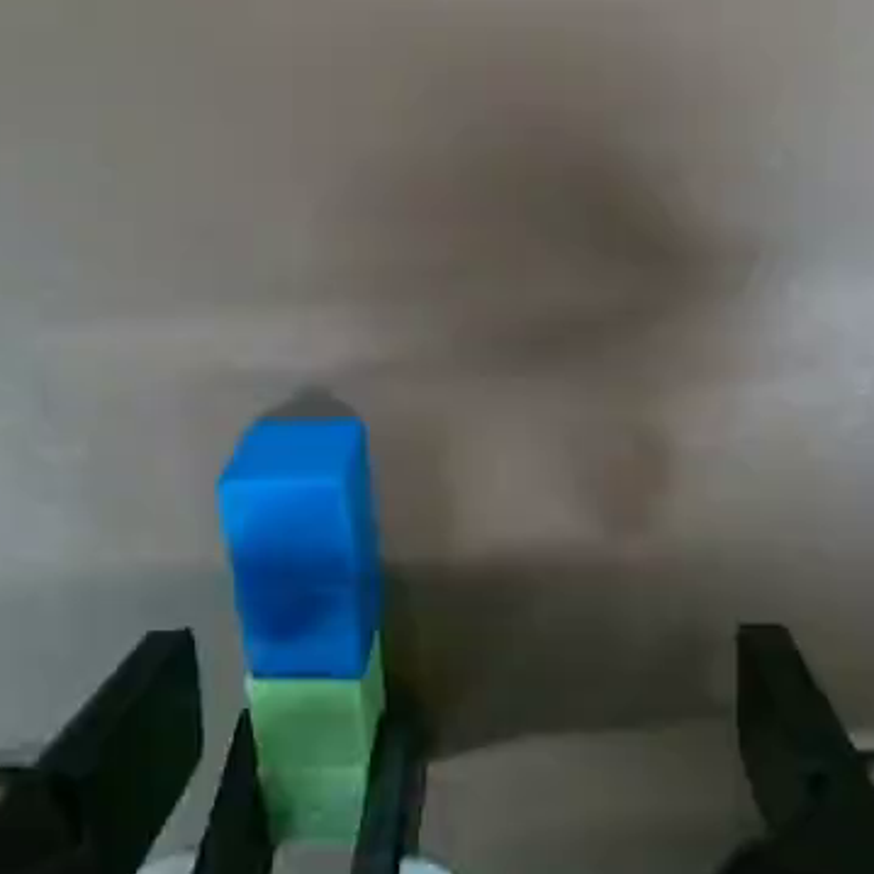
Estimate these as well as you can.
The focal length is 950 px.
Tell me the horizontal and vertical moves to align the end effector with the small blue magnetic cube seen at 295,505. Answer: Before approaching the small blue magnetic cube seen at 295,505, the arm must first move 0.025 m to the left and 0.028 m up.
